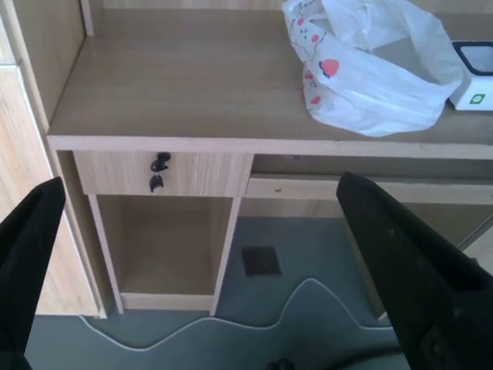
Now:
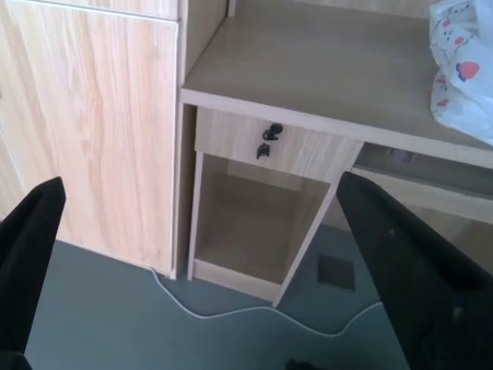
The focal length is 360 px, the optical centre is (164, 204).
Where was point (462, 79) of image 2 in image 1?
[327, 76]
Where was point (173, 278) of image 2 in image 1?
[104, 317]
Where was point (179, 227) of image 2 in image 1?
[93, 269]
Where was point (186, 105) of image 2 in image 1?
[59, 152]
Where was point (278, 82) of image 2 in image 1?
[153, 106]
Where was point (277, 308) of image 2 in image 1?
[215, 316]
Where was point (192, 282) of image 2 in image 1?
[125, 315]
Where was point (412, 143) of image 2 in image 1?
[298, 147]
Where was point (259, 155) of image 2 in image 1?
[153, 187]
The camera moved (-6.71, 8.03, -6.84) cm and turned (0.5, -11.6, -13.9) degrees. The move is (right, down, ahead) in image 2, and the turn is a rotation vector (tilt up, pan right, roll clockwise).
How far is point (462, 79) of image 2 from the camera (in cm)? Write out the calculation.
Match in image 1: (327, 76)
Lens distortion: small
Corrected for the turn = (327, 76) rotated by (-0.5, 11.6, 13.9) degrees = (455, 121)
Disparity in y = 121 - 79 = 42 px
Pixels from centre = 121 - 204 = -83 px
Depth = (focal length × move down - pixels from centre × move ahead) / disparity = (360 × 8.03 - (-83) × (-6.84)) / 42 = (2890.8 - 567.72) / 42 = 2323.08 / 42 = 55.3 cm
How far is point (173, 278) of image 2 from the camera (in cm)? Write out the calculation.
Match in image 1: (104, 317)
Lens distortion: small
Corrected for the turn = (104, 317) rotated by (-0.5, 11.6, 13.9) degrees = (151, 309)
Disparity in y = 309 - 278 = 31 px
Pixels from centre = 309 - 204 = 105 px
Depth = (focal length × move down - pixels from centre × move ahead) / disparity = (360 × 8.03 - 105 × (-6.84)) / 31 = (2890.8 - (-718.2)) / 31 = 3609 / 31 = 116.4 cm
